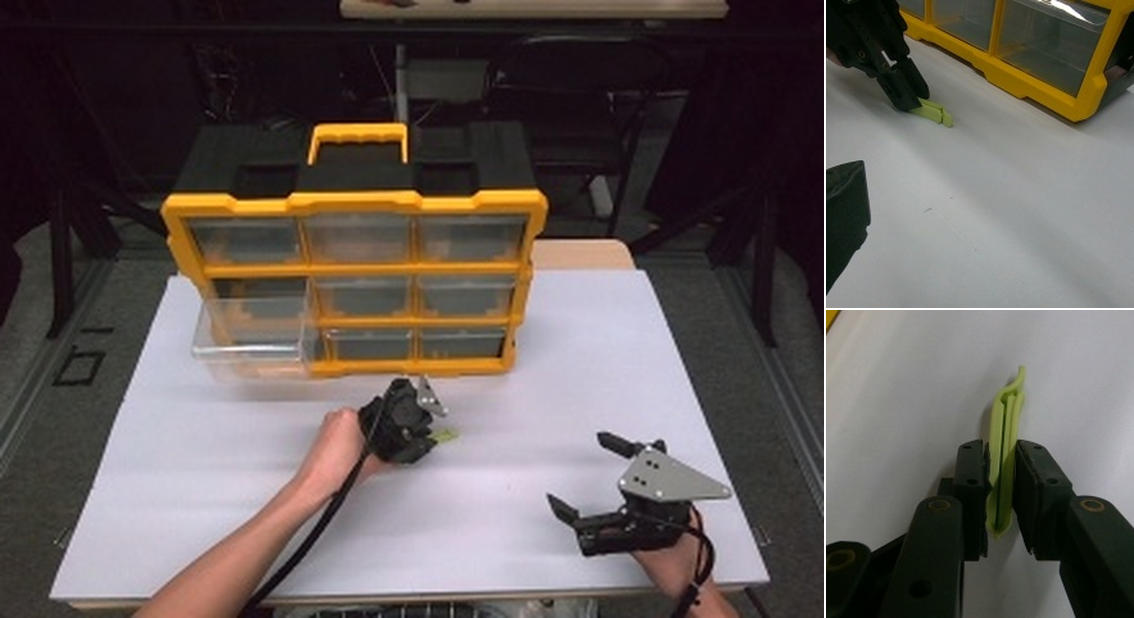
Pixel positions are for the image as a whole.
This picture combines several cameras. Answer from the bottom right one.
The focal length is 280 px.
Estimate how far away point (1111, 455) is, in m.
0.114
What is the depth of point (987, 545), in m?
0.096
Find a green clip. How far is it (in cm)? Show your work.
Pixel: (1005, 458)
Edges: (994, 536), (1009, 384)
Apparent span = √((1009 - 994)² + (536 - 384)²) = 153 px
Real span ≈ 5.5 cm
Depth = focal length · real span / apparent span = 280 · 5.5 / 153 = 10.1 cm
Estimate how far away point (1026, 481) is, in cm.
8.4
